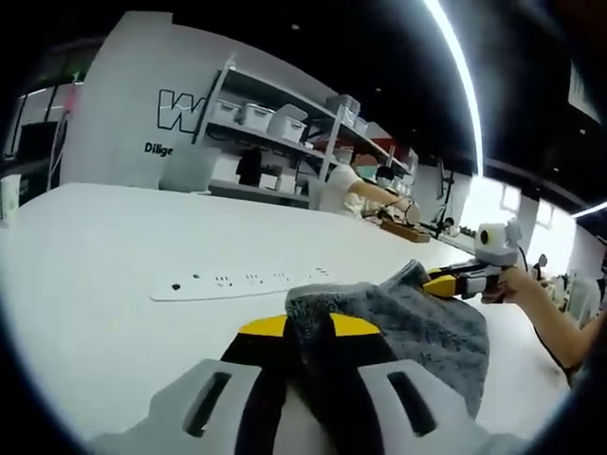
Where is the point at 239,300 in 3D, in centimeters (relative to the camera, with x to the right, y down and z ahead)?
(-7.3, 7.9, 20.1)

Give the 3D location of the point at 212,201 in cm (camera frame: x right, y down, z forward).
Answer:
(-33.3, -9.3, 65.7)

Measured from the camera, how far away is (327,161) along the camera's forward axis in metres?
2.33

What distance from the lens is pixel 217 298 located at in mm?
190

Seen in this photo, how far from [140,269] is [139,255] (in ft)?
0.12

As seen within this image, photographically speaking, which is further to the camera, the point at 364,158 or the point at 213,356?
the point at 364,158

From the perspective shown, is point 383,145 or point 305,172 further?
point 383,145

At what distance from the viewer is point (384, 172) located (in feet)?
6.52

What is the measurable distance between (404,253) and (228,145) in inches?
90.16

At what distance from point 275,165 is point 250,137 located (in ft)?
1.84

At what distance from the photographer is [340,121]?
2290 mm

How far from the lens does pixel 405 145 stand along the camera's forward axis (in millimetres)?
4302

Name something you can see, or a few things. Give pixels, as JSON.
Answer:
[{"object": "white table", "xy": [85, 256]}]

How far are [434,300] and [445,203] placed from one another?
6.693ft

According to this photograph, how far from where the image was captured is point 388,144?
4.14 metres

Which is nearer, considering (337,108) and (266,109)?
(266,109)

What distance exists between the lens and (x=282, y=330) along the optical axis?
8.9 centimetres

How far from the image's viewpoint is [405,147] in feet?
14.12
